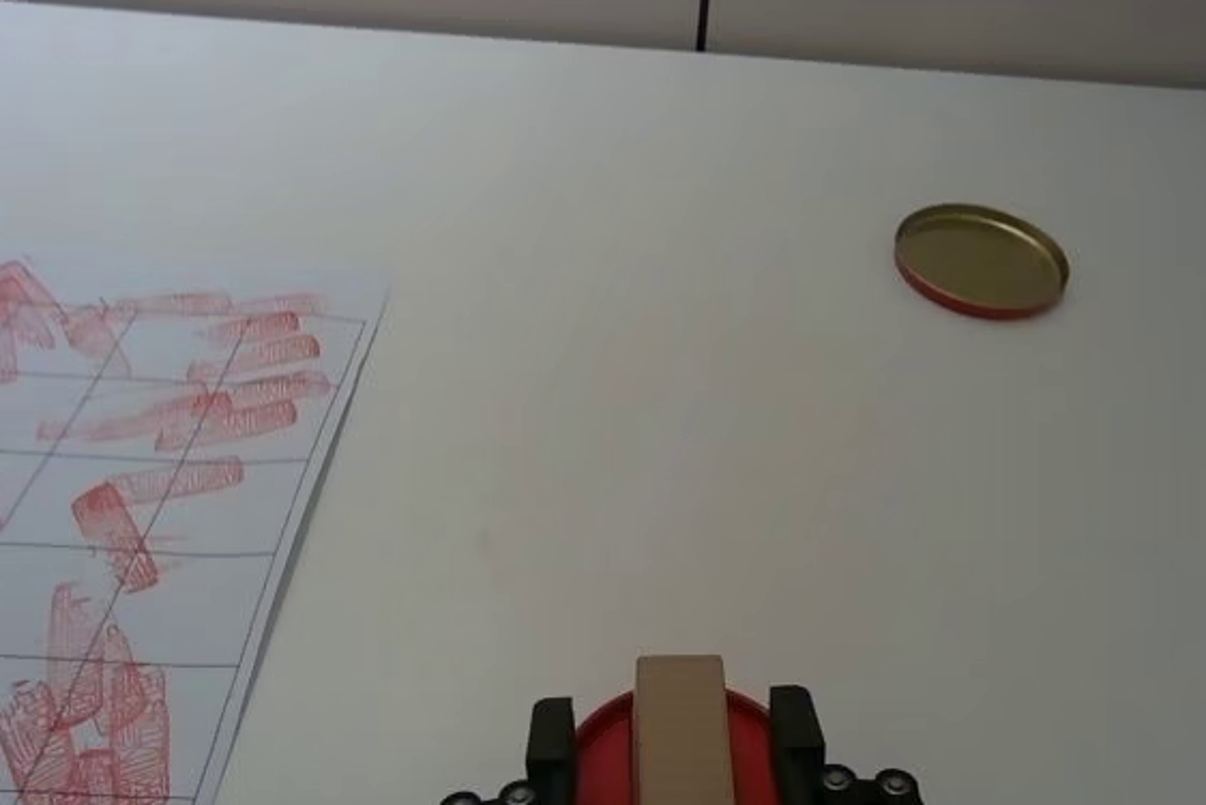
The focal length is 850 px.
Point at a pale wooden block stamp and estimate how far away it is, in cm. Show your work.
Pixel: (679, 797)
Endpoints: (636, 777), (733, 774)
Size in pixels = sqrt((733 - 636)**2 + (777 - 774)**2) = 97 px
Actual size ~ 1.6 cm
Distance from the camera = focal length * actual size / size in pixels = 850 * 1.6 / 97 = 14.0 cm
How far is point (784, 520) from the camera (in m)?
0.272
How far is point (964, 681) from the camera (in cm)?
24.0
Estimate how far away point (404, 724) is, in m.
0.226
